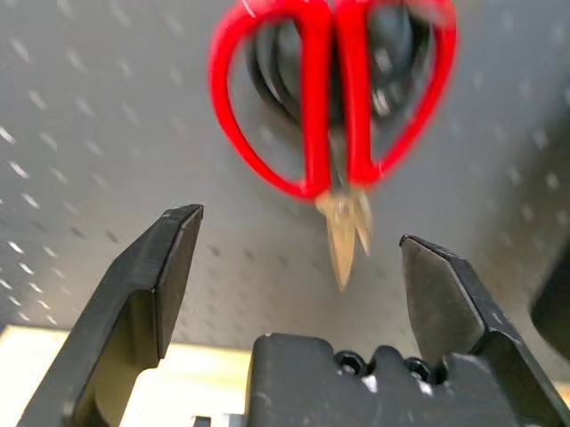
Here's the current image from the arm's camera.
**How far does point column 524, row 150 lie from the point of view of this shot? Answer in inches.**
Approximately 7.4 in.

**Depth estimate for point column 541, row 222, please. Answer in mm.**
The camera is 221 mm from point column 541, row 222.

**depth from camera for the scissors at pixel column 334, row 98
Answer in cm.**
Roughly 13.5 cm from the viewpoint.

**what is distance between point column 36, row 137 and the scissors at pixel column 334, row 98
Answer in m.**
~0.161 m

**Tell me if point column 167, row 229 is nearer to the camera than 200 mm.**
yes

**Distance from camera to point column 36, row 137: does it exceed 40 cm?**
no

